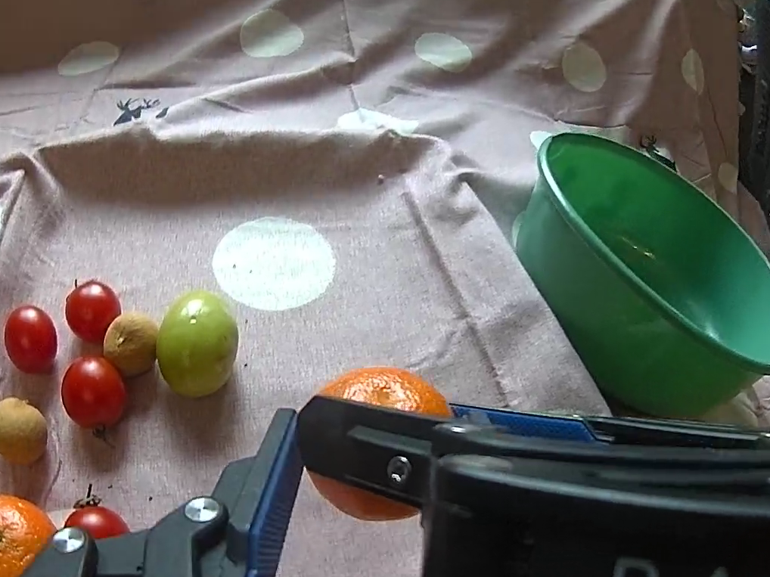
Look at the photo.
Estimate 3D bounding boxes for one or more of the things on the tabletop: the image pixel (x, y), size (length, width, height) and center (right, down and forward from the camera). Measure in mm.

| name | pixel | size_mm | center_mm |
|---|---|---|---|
| red cherry tomato | [94, 394] | [25, 25, 24] | [-114, 43, 155] |
| red cherry tomato | [30, 340] | [26, 22, 26] | [-152, 24, 159] |
| green tomato | [197, 339] | [36, 31, 31] | [-75, 27, 177] |
| red cherry tomato | [91, 306] | [24, 22, 23] | [-131, 13, 179] |

